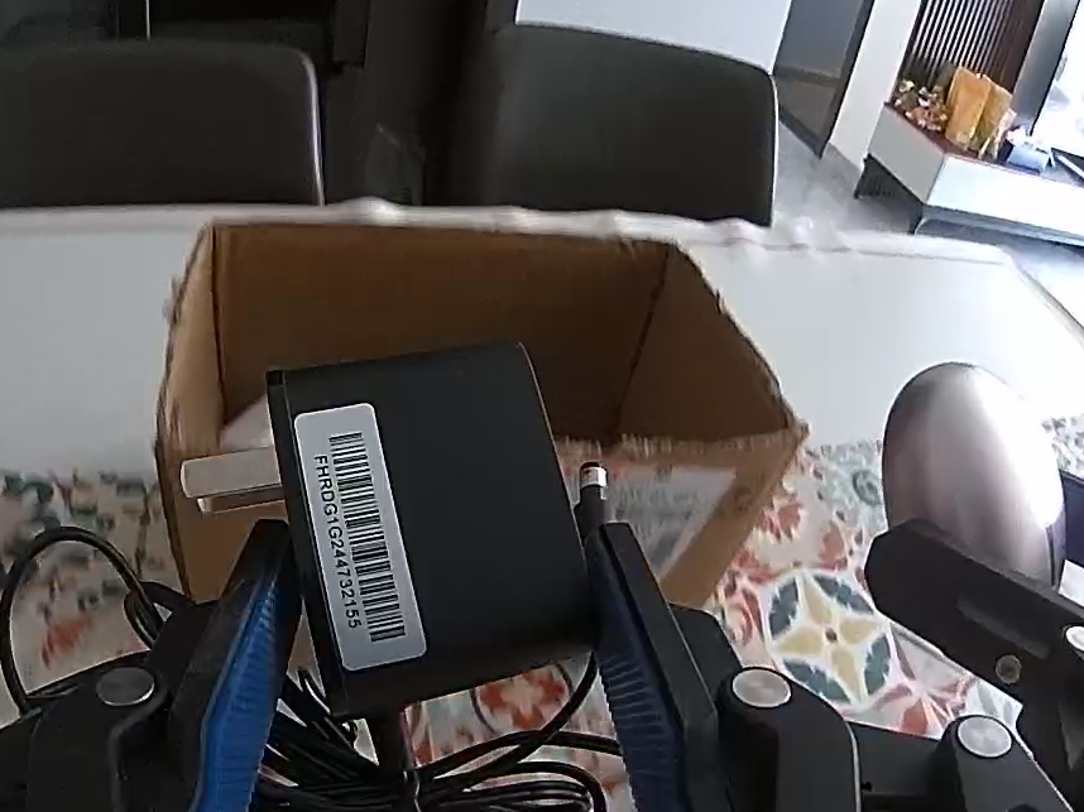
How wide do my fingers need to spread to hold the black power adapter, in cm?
4.1
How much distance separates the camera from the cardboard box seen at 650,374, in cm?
41.1
